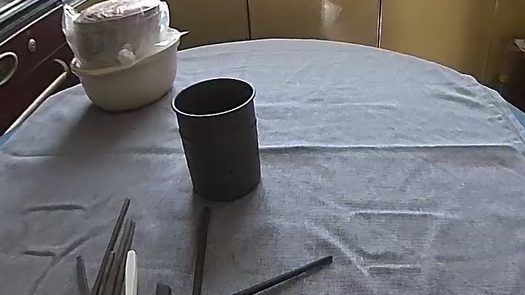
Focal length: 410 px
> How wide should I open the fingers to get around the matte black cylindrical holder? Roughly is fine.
3 inches
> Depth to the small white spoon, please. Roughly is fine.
13 inches
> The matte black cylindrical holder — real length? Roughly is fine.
5 inches
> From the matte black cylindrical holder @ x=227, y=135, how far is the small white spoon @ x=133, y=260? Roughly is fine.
6 inches
